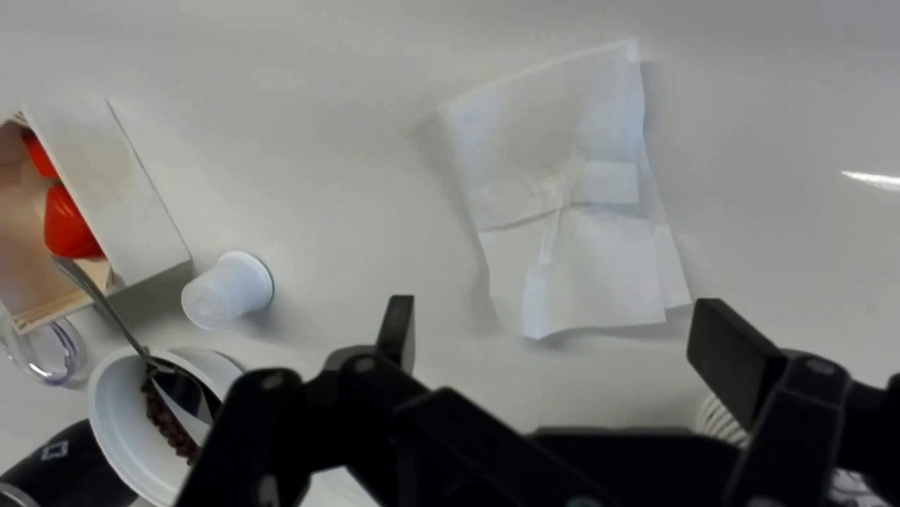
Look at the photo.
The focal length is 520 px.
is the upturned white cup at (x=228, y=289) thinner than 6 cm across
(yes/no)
Yes
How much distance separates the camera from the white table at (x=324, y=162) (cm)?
About 35.3 cm
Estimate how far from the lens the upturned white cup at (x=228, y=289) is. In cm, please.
About 36.3 cm
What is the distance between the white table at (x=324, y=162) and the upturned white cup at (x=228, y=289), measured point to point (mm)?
About 112 mm
